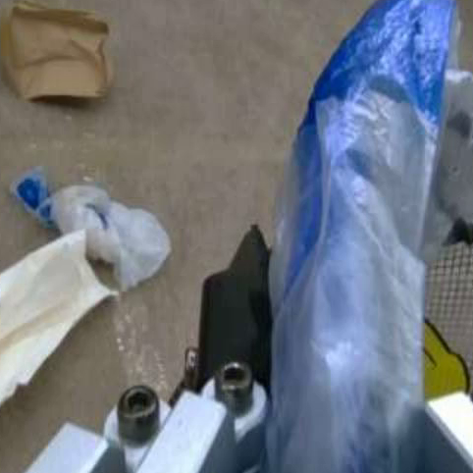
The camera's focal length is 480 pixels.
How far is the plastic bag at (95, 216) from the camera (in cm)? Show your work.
True size ≈ 19.7 cm
Opposite edges: (38, 167), (157, 269)
Size in pixels = √((157 - 38)² + (269 - 167)²) = 157 px
Distance from the camera = focal length · true size / size in pixels = 480 · 19.7 / 157 = 60.2 cm
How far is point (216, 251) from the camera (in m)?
0.650
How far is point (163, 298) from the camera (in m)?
0.576
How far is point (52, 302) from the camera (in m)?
0.489
